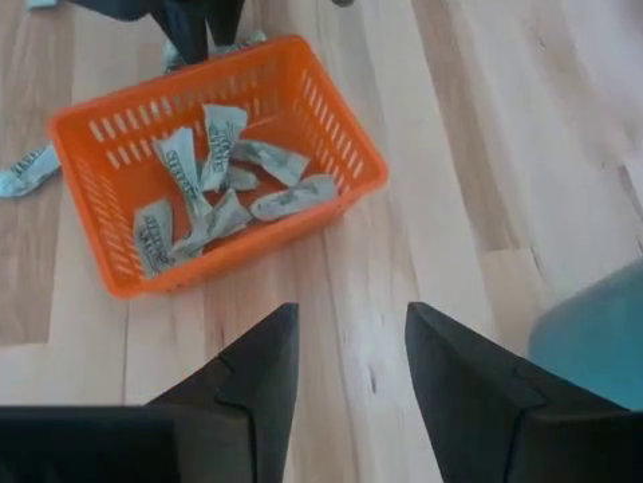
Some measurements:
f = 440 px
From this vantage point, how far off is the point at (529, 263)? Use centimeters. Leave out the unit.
28.4
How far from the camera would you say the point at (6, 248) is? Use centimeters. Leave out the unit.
25.4
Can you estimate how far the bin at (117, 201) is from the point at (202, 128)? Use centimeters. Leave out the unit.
7.0
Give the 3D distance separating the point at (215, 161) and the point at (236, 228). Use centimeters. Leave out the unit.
4.2
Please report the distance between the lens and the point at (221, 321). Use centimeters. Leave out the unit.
25.2
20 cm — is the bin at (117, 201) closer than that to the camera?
no
